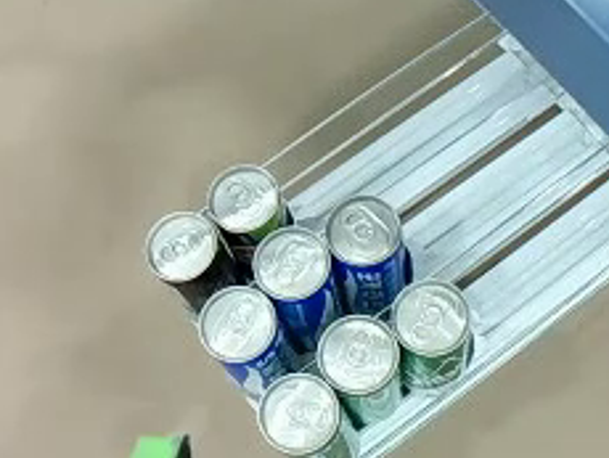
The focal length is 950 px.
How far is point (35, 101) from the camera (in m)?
0.84
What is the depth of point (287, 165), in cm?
80.7
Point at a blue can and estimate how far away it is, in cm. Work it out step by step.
Location: (364, 231)
Endpoints: (338, 263), (407, 246)
Apparent size = sqrt((407 - 338)^2 + (263 - 246)^2) = 71 px
Real size: about 4.7 cm
Distance = focal length * real size / apparent size = 950 * 4.7 / 71 = 62.9 cm
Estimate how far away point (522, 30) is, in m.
0.57
